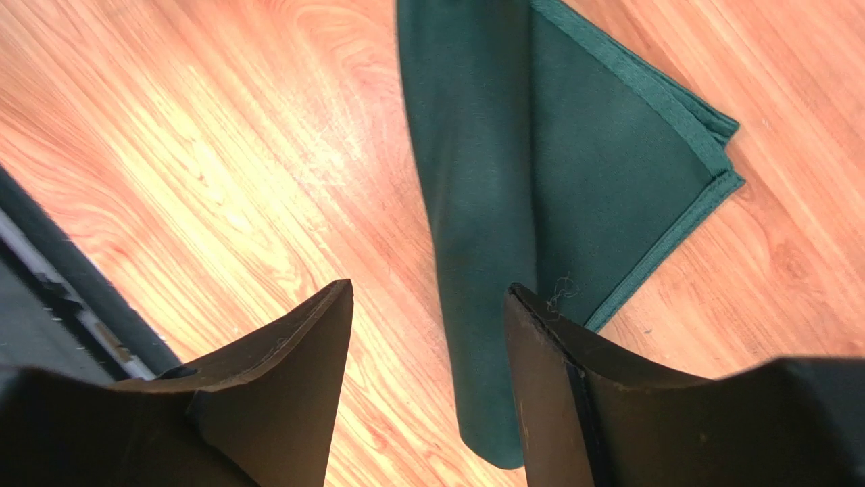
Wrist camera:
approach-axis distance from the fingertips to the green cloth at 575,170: 0.063 m.
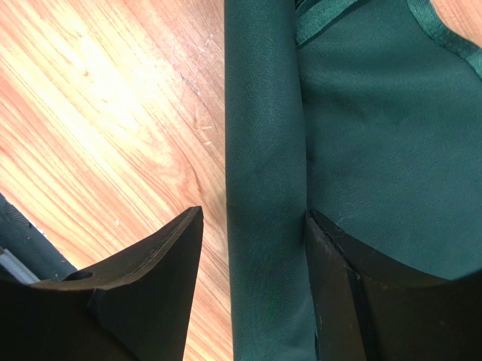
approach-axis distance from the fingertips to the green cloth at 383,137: 0.040 m.
